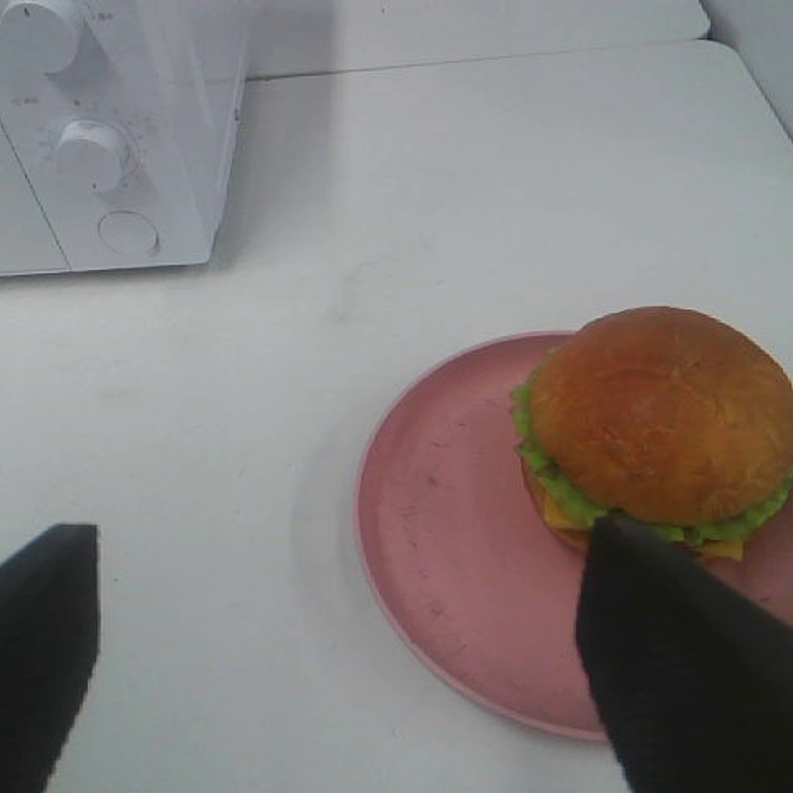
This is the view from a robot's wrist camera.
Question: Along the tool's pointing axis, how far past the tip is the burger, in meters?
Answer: 0.191 metres.

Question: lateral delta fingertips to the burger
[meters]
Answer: Right 0.130 metres.

